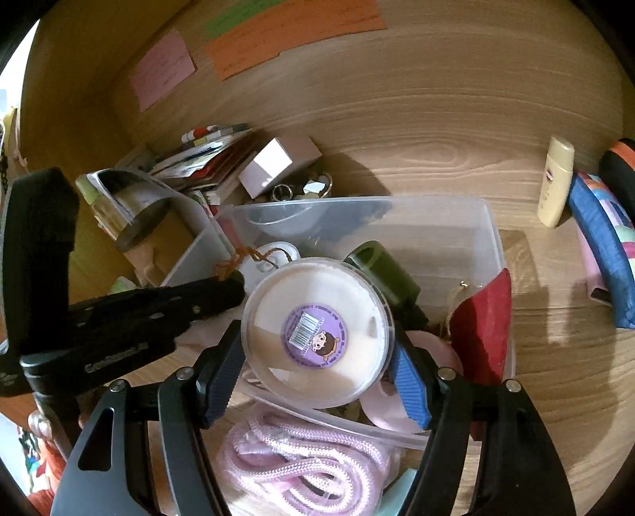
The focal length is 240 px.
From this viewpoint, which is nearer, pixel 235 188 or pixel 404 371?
pixel 404 371

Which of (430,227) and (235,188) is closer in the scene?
(430,227)

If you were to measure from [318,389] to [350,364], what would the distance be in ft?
0.062

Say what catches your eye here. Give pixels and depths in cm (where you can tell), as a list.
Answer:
- round translucent tub [319,332]: 10.6 cm
- cream tube [555,181]
- pink rope coil [301,464]

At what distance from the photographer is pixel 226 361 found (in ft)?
0.280

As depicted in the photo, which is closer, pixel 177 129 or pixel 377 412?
pixel 377 412

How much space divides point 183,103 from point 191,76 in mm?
48

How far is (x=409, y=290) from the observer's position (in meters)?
0.160

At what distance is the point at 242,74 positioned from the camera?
0.221 m

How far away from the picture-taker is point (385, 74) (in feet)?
0.603

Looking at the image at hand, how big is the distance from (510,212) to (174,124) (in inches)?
19.22

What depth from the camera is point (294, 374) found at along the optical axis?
4.17 inches

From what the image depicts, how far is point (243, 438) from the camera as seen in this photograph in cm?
12.9

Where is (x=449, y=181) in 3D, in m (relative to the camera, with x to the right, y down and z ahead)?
(0.161, -0.099, 0.248)

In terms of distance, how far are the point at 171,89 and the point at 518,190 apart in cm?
49.1

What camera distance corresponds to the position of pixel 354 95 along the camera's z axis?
21.4 centimetres

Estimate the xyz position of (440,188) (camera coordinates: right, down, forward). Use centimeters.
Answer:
(15.3, -9.2, 25.9)

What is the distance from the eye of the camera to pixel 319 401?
99 mm
